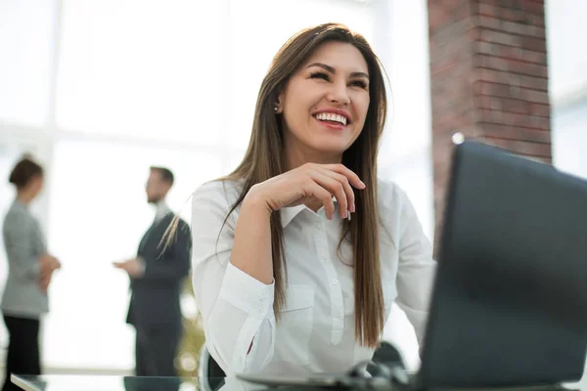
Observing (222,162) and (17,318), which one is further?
(222,162)

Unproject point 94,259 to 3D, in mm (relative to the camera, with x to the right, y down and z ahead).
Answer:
(-1717, 553, 5086)

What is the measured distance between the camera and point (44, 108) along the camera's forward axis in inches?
201

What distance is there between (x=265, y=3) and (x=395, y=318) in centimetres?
336

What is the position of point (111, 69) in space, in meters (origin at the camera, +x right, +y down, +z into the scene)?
(-1.61, -1.11, 5.20)

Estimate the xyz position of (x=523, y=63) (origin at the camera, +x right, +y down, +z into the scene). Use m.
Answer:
(1.19, -0.68, 3.04)

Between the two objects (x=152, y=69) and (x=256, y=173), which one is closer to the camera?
(x=256, y=173)

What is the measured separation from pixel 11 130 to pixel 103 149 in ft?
2.47

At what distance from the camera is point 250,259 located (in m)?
0.93

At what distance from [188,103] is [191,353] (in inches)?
92.1

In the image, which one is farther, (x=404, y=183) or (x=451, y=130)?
(x=404, y=183)

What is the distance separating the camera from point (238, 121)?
5.73 metres

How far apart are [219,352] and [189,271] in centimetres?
245

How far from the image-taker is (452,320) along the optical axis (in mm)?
505

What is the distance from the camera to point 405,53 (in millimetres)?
5707

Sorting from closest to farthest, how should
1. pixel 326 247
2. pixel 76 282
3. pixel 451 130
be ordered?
pixel 326 247 → pixel 451 130 → pixel 76 282

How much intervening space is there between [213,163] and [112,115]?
1017 millimetres

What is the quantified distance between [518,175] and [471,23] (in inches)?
105

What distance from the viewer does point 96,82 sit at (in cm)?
518

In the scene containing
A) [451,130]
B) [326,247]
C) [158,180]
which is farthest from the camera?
[158,180]

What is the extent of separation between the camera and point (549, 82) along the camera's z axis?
3.09 m

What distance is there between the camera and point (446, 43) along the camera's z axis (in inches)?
123

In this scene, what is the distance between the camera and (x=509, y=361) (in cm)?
57
